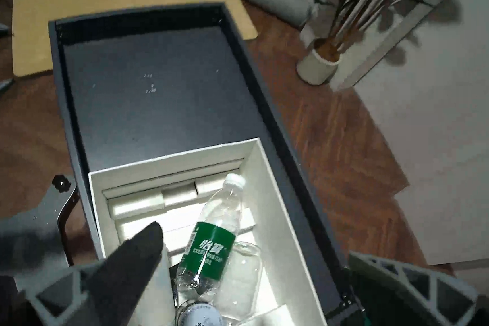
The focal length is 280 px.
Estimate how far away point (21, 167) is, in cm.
111.4
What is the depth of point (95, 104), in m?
0.47
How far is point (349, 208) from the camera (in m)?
1.57
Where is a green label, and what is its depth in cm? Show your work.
Position in the image: (211, 242)
Opposite edges: (199, 274), (217, 225)
Size in the image = sqrt((217 - 199)**2 + (274 - 225)**2) = 52 px
True size ~ 6.6 cm
Depth = focal length * true size / size in the image = 280 * 6.6 / 52 = 35.5 cm
